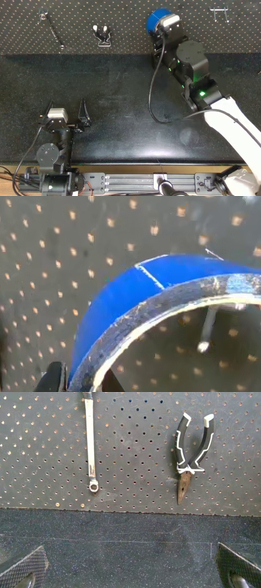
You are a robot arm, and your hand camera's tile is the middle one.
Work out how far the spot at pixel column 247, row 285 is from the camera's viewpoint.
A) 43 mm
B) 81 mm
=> B
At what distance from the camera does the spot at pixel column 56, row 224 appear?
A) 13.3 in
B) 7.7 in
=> B
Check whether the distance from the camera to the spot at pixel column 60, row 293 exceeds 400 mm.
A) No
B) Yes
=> A
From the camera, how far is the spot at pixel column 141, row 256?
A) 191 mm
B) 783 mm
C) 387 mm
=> A
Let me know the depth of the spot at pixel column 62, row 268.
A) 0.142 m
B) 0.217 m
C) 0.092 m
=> B
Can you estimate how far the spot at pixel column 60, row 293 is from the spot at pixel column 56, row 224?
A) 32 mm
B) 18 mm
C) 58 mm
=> C
